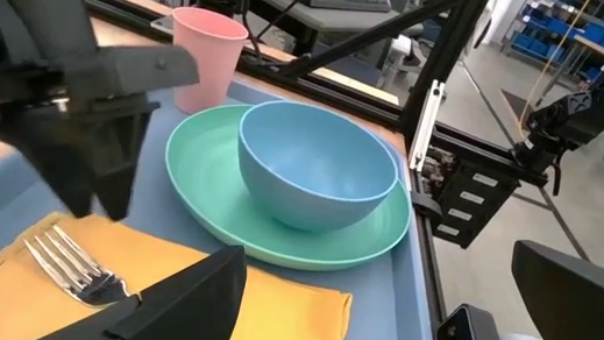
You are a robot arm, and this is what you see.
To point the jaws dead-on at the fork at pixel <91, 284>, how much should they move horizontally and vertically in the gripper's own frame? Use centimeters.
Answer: left: 17.5 and down: 8.7
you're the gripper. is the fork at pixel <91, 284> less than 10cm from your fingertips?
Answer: no
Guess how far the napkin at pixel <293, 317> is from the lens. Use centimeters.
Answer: 28.4
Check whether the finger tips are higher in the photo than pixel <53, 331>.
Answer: yes
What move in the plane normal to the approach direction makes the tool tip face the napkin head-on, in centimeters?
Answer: left: 4.7 and down: 13.2
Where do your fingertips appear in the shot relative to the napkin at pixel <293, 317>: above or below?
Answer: above
